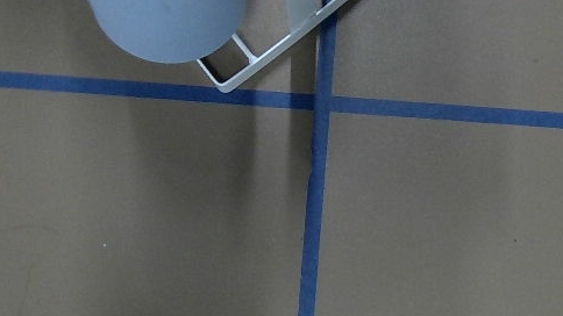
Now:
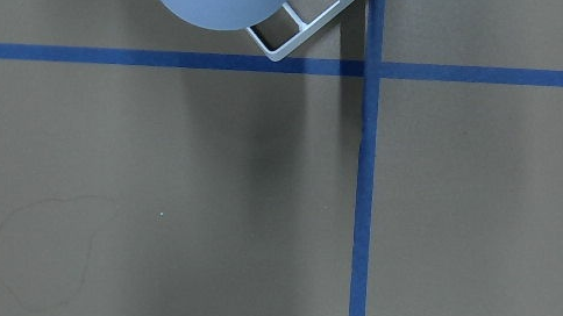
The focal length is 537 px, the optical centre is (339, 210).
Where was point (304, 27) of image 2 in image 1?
[254, 59]
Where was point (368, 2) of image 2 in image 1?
[319, 38]
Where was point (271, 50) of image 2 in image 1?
[221, 82]
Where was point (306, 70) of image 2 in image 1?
[256, 102]
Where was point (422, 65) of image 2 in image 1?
[372, 100]
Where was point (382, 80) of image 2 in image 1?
[331, 114]
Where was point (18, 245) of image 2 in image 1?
out of view
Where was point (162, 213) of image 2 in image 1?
[104, 244]
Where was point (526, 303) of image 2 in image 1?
out of view
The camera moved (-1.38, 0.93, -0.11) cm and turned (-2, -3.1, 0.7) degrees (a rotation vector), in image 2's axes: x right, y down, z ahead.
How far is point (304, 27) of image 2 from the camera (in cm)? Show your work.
In image 1: (254, 59)
Lens distortion: small
With the camera's turn undone = (254, 59) rotated by (2, 3.1, -0.7) degrees = (281, 41)
Parallax in x = 281 - 304 = -23 px
Pixels from centre = 281 - 339 = -58 px
Depth = (focal length * move right - pixels from centre * move ahead) / parallax = (537 * (-1.38) - (-58) * (-0.11)) / (-23) = (-741.06 - 6.38) / (-23) = -747.44 / (-23) = 32.5 cm
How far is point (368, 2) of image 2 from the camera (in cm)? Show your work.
In image 1: (319, 38)
Lens distortion: small
With the camera's turn undone = (319, 38) rotated by (2, 3.1, -0.7) degrees = (346, 17)
Parallax in x = 346 - 368 = -22 px
Pixels from centre = 346 - 339 = 7 px
Depth = (focal length * move right - pixels from centre * move ahead) / parallax = (537 * (-1.38) - 7 * (-0.11)) / (-22) = (-741.06 - (-0.77)) / (-22) = -740.29 / (-22) = 33.6 cm
